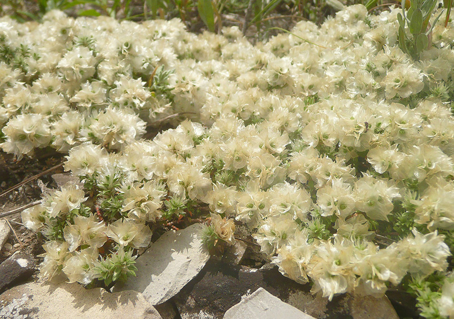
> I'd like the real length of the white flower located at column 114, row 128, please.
0.8 inches
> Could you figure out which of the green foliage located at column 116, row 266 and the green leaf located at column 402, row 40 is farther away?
the green leaf
